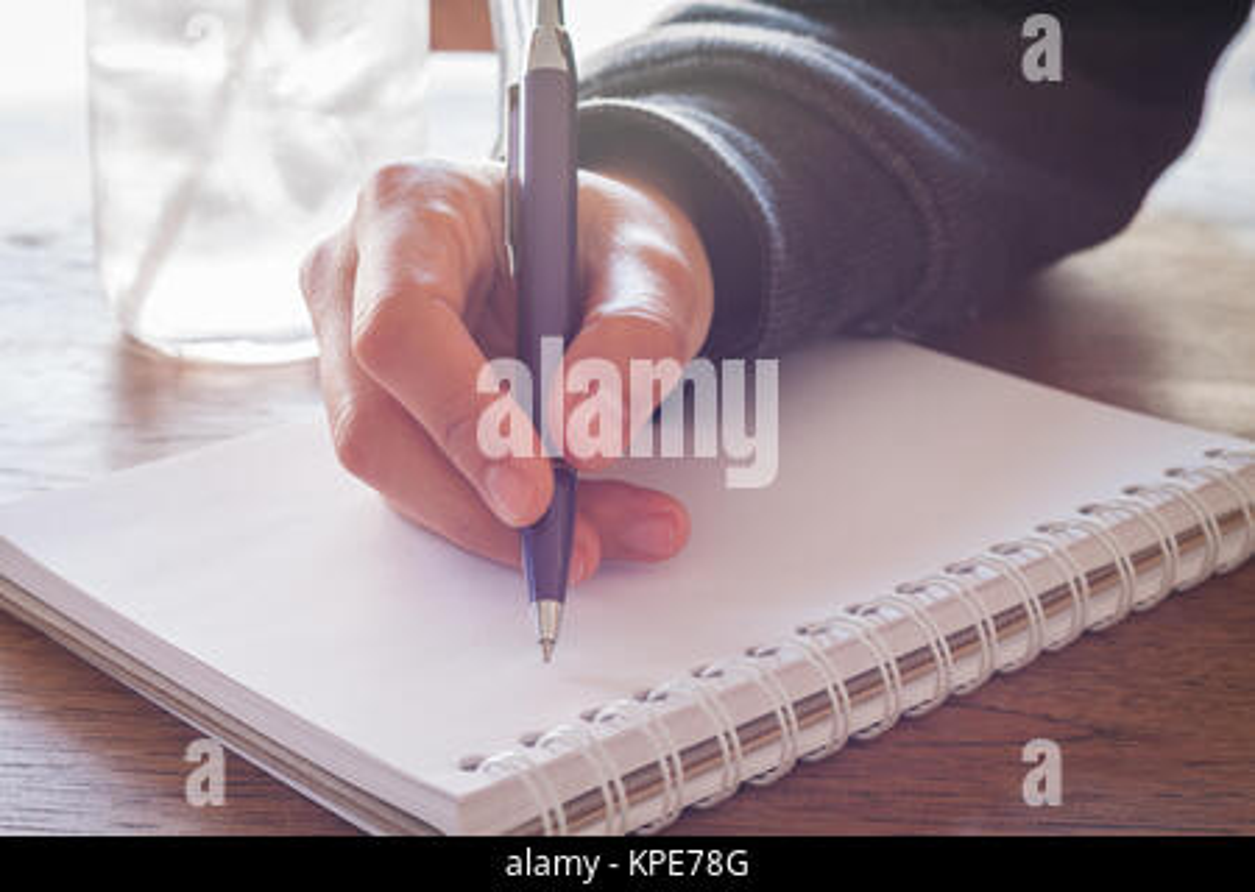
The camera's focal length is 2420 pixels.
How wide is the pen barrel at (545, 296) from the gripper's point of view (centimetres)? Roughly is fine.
Approx. 1 cm.
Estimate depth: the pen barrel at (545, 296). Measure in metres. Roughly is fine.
Approx. 0.47 m.
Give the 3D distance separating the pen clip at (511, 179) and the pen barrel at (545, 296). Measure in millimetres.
Approx. 25 mm.
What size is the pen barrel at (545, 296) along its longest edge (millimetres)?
Approx. 102 mm.
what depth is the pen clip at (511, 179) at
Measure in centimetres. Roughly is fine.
Approx. 48 cm.
